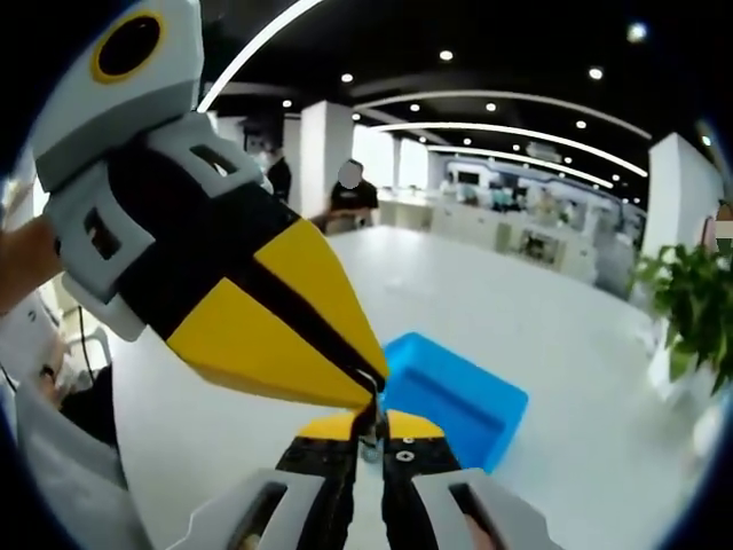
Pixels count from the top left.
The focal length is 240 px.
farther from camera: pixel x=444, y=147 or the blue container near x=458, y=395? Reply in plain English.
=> Between the blue container near x=458, y=395 and pixel x=444, y=147, the one that lies farther from the camera is pixel x=444, y=147.
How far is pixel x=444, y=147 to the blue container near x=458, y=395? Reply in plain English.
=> In the real scene, pixel x=444, y=147 and the blue container near x=458, y=395 are separated by 19.2 feet, point to point.
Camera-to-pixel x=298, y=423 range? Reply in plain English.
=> Pixel x=298, y=423 appears at a camera distance of 0.8 feet.
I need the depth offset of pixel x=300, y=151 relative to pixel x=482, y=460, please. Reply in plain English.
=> Seen from the camera, pixel x=300, y=151 lies further off than pixel x=482, y=460 by about 10.8 feet.
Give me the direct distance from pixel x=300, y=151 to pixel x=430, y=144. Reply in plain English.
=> distance from pixel x=300, y=151 to pixel x=430, y=144 is roughly 10.2 feet
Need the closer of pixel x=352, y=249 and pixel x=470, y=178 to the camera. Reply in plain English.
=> Weighing pixel x=352, y=249 against pixel x=470, y=178 for camera distance, the nearer is pixel x=352, y=249.
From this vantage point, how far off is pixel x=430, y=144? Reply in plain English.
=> Pixel x=430, y=144 lies at roughly 15.8 feet from the camera.
